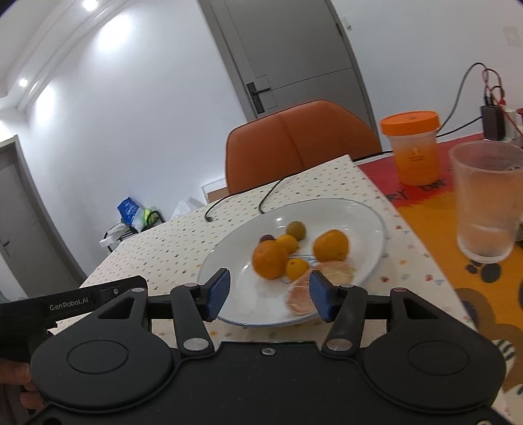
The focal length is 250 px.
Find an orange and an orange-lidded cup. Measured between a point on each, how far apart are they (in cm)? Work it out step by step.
Orange: at (269, 256), depth: about 25.4 cm
Orange-lidded cup: at (411, 131), depth: about 29.3 cm
Difference in the image plane: about 26.1 cm
Depth difference = 29.3 - 25.4 = 3.9 cm
Distance = sqrt(difference in the image plane^2 + depth difference^2) = sqrt(26.1^2 + 3.9^2) = 26.4 cm
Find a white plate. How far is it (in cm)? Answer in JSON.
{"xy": [255, 303], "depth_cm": 24.2}
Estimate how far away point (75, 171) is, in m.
1.828
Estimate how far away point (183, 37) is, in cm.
135.8
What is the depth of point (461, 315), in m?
0.133
